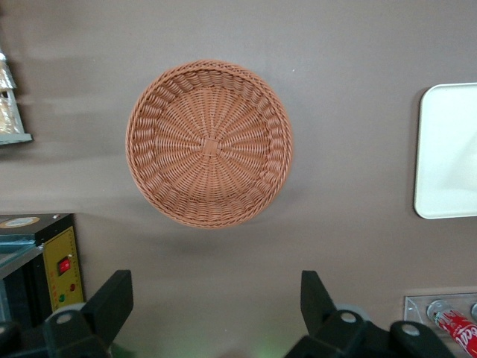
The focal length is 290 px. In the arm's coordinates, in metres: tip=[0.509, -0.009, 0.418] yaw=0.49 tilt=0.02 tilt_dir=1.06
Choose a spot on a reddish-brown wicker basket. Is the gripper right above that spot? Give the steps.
Reddish-brown wicker basket: pixel (209, 148)
Spot straight below the gripper: (230, 177)
Gap right in the image ≈ -0.037 m
Gap up in the image ≈ 0.056 m
Image right, in the arm's axes = (cos(yaw), sin(yaw)) = (cos(0.49), sin(0.49)) = (0.882, 0.471)
Image up, in the arm's axes = (-sin(yaw), cos(yaw)) = (-0.471, 0.882)
Move = gap right × image right + gap up × image up = -0.037 × (0.882, 0.471) + 0.056 × (-0.471, 0.882) = (-0.059, 0.032) m
Goal = tip + move = (0.509, -0.009) + (-0.059, 0.032) = (0.450, 0.023) m
Distance to move = √((-0.059)² + 0.032²) = 0.067 m
Lined up (within 0.02 m)? 0.067 ≥ 0.02, so no
